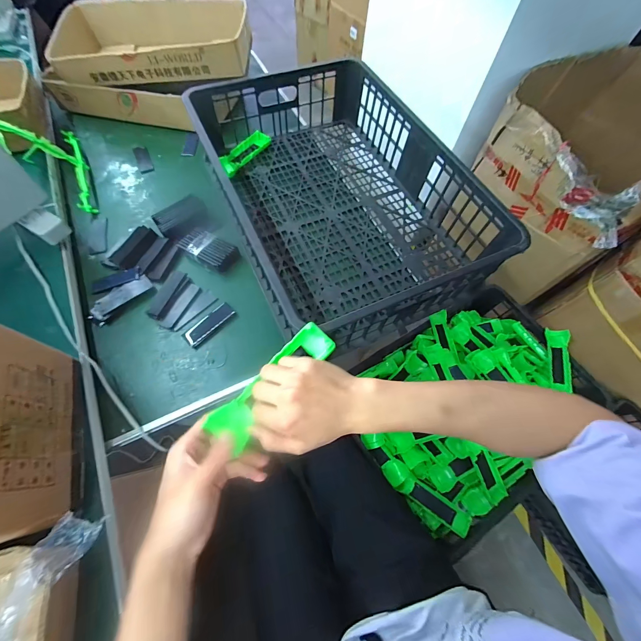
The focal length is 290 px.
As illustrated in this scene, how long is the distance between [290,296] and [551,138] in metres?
0.870

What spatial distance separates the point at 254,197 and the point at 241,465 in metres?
0.543

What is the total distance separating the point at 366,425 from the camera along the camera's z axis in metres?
0.290

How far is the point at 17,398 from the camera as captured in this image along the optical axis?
1.006 ft

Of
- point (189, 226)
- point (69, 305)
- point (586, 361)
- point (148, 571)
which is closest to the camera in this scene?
point (148, 571)

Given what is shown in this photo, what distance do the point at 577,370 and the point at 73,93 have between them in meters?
1.459

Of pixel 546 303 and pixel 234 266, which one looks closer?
pixel 234 266

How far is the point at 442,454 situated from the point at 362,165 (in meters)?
0.690

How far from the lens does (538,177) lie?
85.0 centimetres

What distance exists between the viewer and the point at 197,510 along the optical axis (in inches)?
10.34

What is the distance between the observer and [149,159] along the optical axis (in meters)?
0.701

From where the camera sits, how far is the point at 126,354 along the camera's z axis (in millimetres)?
474

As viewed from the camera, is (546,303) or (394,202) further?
(546,303)

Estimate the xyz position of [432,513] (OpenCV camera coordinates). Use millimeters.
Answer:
(232, 400, 599)

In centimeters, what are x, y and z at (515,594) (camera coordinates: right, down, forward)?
(61.2, 86.3, 91.2)

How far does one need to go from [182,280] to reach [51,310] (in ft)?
0.666

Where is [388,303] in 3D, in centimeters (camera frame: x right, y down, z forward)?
(9.0, -2.2, 37.9)

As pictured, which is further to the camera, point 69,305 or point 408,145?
point 408,145

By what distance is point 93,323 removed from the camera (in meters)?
0.509

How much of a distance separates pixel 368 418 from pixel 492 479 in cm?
52.5

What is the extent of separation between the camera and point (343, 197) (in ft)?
2.145

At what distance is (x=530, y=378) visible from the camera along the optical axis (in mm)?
768

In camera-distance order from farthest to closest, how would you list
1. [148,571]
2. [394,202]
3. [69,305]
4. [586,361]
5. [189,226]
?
[586,361]
[394,202]
[189,226]
[69,305]
[148,571]
